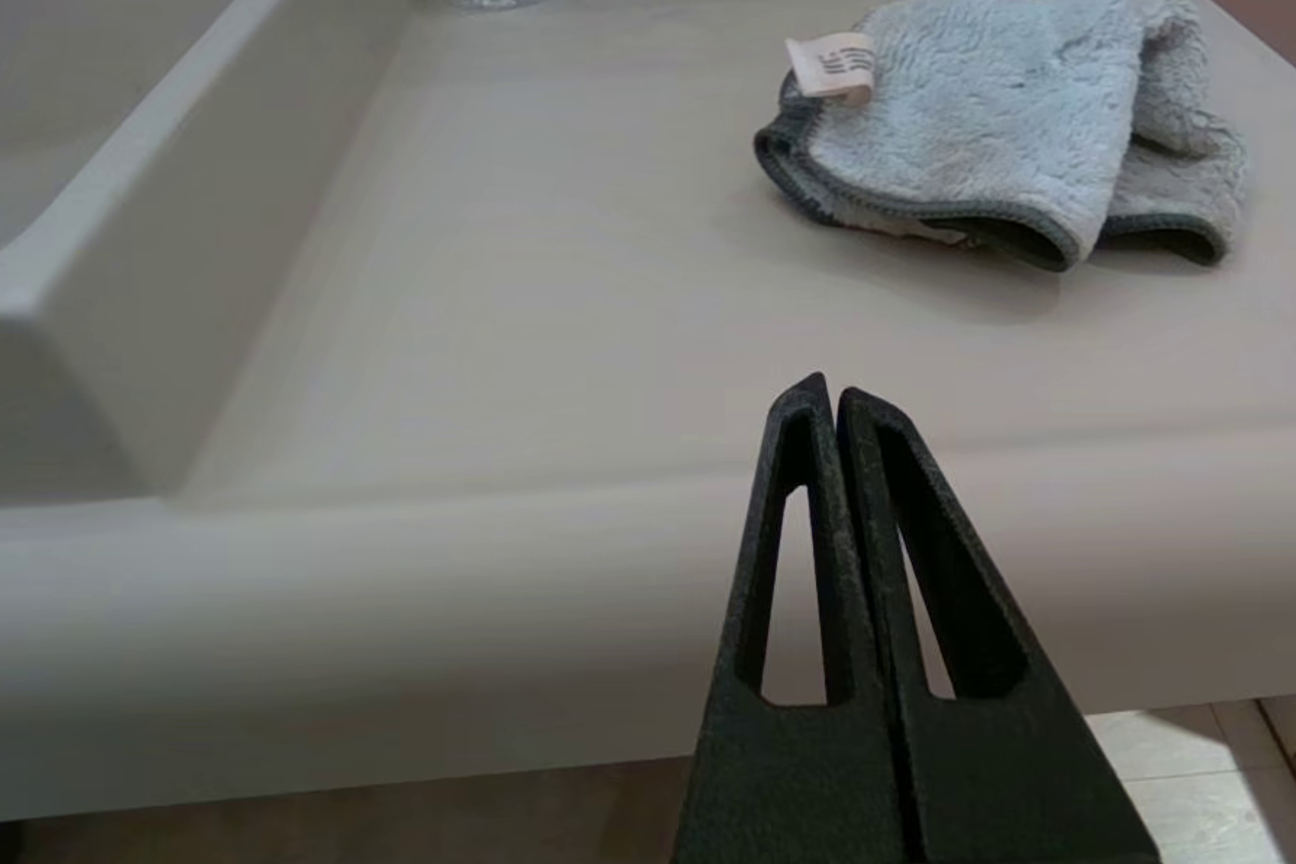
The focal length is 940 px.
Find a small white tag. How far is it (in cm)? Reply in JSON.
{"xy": [832, 60], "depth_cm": 26.1}
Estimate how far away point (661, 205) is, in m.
0.303
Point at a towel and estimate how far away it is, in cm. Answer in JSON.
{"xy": [1032, 144], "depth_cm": 25.6}
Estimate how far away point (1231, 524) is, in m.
0.211
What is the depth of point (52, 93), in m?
0.429
